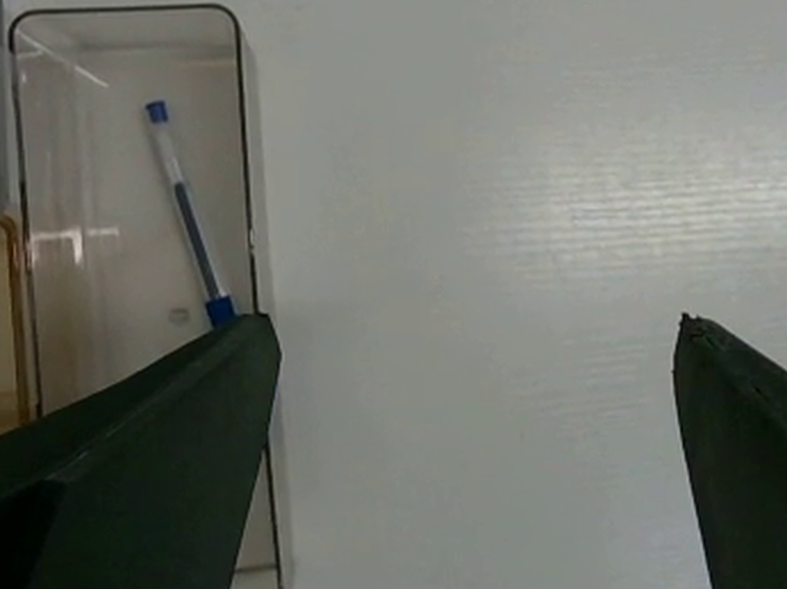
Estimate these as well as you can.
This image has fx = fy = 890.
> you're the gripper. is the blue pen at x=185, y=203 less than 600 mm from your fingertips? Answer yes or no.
yes
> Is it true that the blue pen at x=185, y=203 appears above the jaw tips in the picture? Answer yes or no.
yes
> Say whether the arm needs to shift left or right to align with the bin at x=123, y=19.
left
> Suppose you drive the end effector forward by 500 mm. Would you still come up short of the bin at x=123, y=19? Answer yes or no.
no
